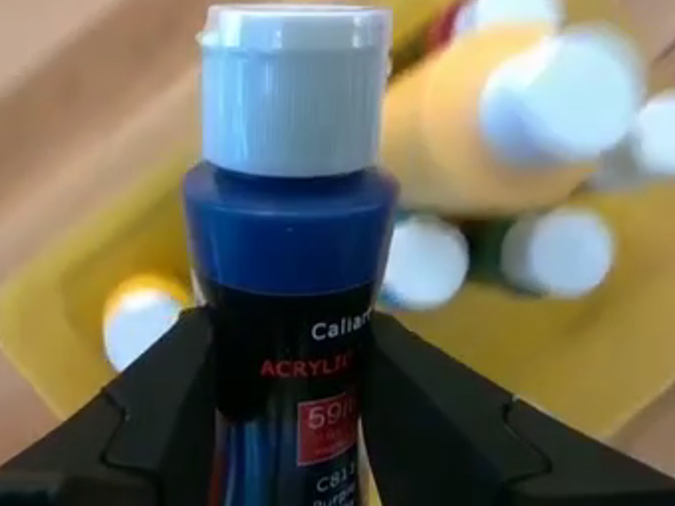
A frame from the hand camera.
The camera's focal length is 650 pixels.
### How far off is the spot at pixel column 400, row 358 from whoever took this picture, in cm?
8.6 centimeters

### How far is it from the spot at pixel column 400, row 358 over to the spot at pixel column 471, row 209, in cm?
11.0 centimeters

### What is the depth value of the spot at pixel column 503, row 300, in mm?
327 millimeters

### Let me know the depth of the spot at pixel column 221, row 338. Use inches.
3.8 inches

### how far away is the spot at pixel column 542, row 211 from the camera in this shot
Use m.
0.228 meters

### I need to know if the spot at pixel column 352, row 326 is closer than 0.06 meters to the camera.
no

